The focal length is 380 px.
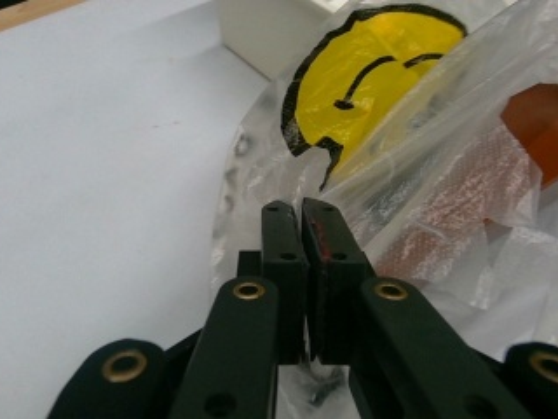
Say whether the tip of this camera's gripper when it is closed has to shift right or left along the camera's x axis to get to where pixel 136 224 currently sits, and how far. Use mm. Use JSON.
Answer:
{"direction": "left", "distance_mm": 83}

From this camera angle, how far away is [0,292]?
0.587 feet

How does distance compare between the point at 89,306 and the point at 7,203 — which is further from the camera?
the point at 7,203

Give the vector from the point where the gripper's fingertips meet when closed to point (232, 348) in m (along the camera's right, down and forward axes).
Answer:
(-0.011, 0.014, -0.056)

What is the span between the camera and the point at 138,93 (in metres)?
0.265

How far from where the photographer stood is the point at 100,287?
0.606 ft

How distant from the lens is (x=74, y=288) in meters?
0.183

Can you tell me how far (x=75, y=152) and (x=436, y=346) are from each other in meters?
0.237

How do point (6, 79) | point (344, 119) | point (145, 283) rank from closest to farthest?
point (344, 119), point (145, 283), point (6, 79)

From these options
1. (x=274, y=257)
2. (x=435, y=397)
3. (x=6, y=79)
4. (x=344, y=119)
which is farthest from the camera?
(x=6, y=79)

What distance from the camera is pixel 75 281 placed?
18.5 centimetres

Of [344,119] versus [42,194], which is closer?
[344,119]

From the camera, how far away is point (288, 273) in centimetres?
8.1

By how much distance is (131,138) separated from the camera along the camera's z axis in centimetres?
24.1

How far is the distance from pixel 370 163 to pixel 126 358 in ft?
0.413

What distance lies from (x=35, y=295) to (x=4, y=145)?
112 mm

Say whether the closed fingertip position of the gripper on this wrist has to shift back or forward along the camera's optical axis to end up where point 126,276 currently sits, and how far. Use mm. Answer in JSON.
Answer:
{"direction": "forward", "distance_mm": 75}

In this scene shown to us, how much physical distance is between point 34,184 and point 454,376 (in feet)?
0.781

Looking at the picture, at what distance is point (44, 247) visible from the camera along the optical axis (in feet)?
0.637

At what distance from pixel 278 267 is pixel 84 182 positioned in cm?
18.3

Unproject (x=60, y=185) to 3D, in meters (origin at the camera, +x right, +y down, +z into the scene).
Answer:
(-0.130, -0.014, 0.217)

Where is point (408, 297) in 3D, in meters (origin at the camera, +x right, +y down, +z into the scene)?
(0.024, 0.016, 0.071)

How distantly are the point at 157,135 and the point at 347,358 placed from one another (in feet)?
0.673

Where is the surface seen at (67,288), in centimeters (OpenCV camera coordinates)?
(-10.6, 4.0, 18.3)

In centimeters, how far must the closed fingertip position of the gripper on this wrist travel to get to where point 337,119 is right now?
6.8

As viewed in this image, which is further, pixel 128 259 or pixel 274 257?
pixel 128 259

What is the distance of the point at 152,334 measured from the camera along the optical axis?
175 millimetres
